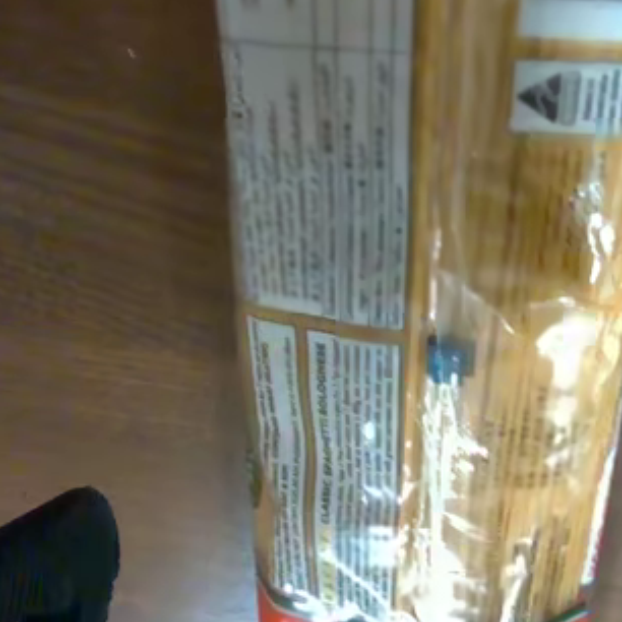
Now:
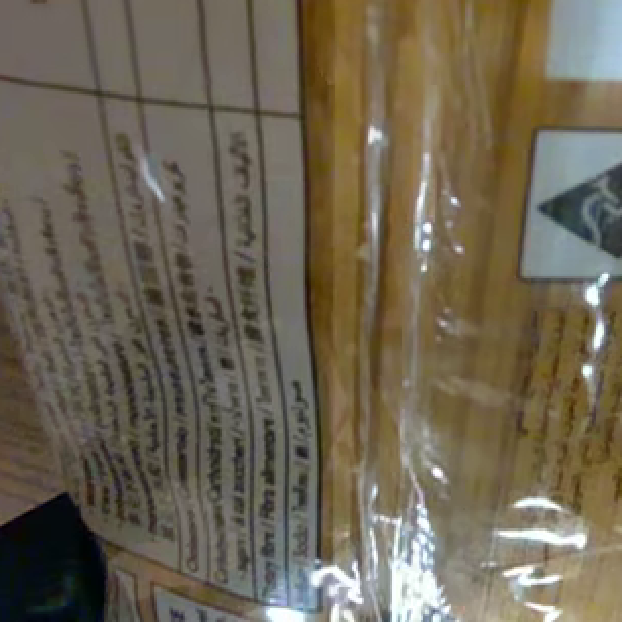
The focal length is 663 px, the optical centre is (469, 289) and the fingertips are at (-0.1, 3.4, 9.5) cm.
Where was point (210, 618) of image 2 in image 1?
[340, 345]
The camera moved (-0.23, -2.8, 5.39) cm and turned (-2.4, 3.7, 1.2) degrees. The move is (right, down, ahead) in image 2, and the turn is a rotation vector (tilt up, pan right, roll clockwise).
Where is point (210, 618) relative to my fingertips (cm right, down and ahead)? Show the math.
Same point in image 1: (340, 345)
Lens distortion: small
Without the rotation = (340, 345) rotated by (2.4, -3.7, -1.2) degrees = (296, 321)
Disparity in y = 321 - 618 = -297 px
Pixels from centre = 321 - 289 = 32 px
Depth = (focal length × move down - pixels from centre × move ahead) / disparity = (663 × (-2.8) - 32 × 5.39) / (-297) = (-1856.4 - 172.48) / (-297) = -2028.88 / (-297) = 6.8 cm
Right of the camera = (x - centre x) × depth / focal length = (210 - 469) × 6.8 / 663 = -2.7 cm
Down from the camera = (y - centre y) × depth / focal length = (618 - 289) × 6.8 / 663 = 3.4 cm
Offset = (right, down, depth) - fingertips = (-2.7, 3.4, 6.8) - (-0.1, 3.4, 9.5) = (-2.6, 0.0, -2.7) cm
If I closed now, would that point be between the fingertips? maybe
